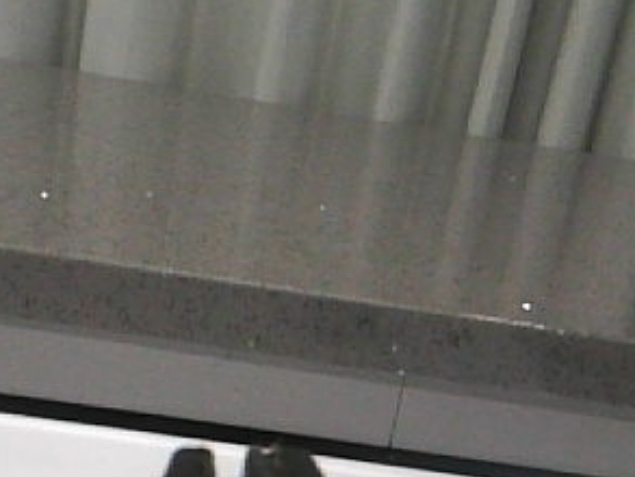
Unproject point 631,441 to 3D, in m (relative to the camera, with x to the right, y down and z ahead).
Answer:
(0.180, 0.117, 0.622)

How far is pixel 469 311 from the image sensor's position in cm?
59.1

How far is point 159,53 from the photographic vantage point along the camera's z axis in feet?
3.866

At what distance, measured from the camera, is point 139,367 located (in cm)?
58.8

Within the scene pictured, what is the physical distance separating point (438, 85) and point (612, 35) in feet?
0.641

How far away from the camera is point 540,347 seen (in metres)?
0.590

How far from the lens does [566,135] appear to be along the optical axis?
1229mm

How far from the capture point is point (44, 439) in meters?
0.563

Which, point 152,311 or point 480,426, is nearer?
point 152,311

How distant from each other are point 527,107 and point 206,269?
2.440 feet

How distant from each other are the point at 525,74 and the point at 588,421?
2.257ft

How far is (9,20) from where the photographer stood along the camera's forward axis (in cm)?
114.4

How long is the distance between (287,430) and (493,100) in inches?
26.95

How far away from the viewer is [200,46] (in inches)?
47.63

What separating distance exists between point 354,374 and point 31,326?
7.14 inches

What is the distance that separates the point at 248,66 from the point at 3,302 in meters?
0.673

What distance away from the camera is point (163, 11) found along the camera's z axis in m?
1.165

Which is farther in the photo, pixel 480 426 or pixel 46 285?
pixel 480 426

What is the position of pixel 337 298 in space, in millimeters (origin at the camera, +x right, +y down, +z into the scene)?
(11, 32, 577)

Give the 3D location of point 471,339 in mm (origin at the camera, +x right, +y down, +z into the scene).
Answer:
(84, 55, 587)
